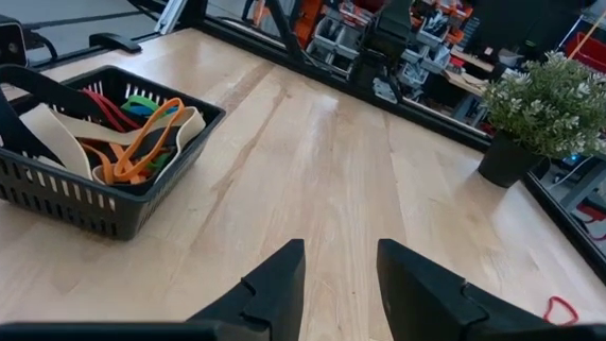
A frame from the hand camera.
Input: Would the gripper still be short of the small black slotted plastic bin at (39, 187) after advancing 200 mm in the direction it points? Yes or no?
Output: No.
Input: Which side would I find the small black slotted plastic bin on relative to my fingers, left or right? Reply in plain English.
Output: Pretty sure it's left.
